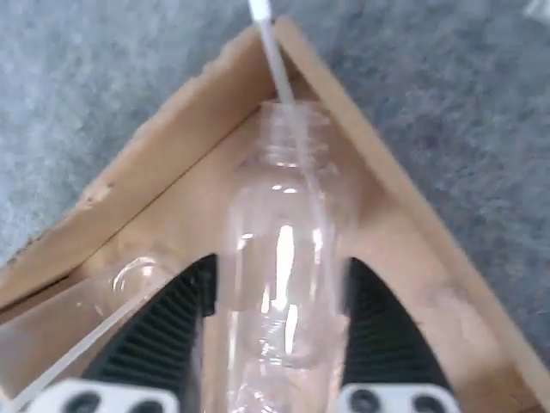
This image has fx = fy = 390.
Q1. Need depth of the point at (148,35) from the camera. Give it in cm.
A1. About 16.0 centimeters

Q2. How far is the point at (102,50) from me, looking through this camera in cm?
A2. About 16.7 centimeters

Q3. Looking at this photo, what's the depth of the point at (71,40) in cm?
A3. About 17.0 centimeters

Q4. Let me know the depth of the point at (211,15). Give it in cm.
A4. About 15.1 centimeters

